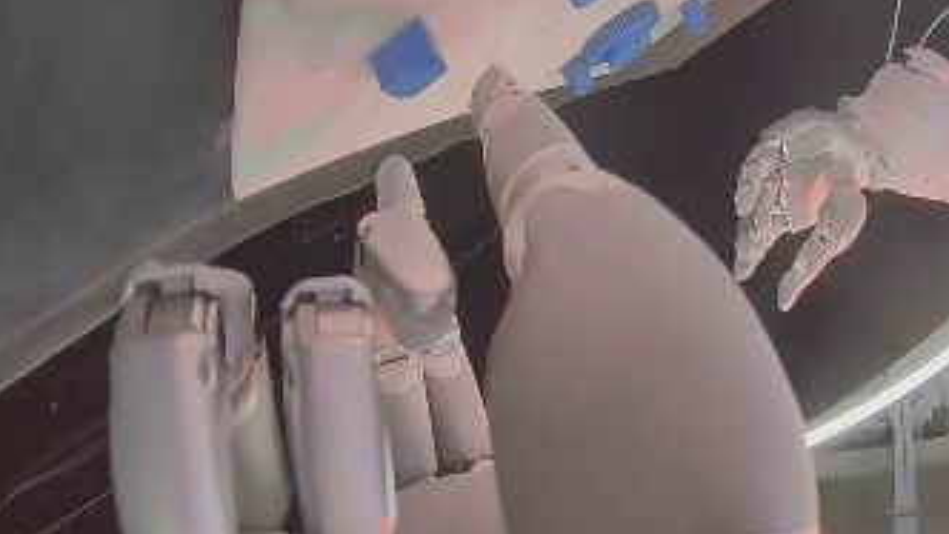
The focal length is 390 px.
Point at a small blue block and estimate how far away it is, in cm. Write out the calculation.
Pixel: (410, 58)
Edges: (382, 82), (436, 41)
Apparent size = sqrt((436 - 382)**2 + (82 - 41)**2) = 68 px
Real size ~ 2.1 cm
Depth = focal length * real size / apparent size = 390 * 2.1 / 68 = 12.0 cm
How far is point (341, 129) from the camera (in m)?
0.164
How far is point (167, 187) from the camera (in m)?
0.106
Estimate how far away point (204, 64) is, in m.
0.078
